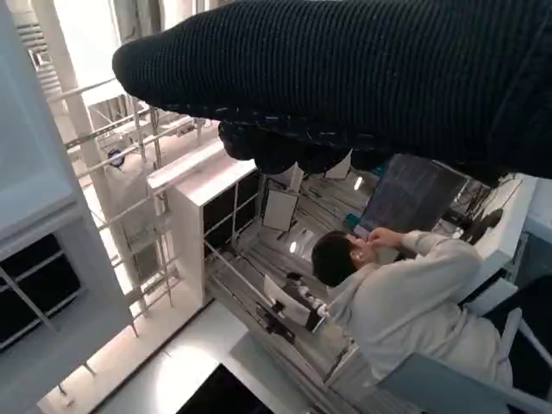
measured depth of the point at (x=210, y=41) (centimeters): 7
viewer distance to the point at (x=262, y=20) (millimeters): 67
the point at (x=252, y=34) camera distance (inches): 3
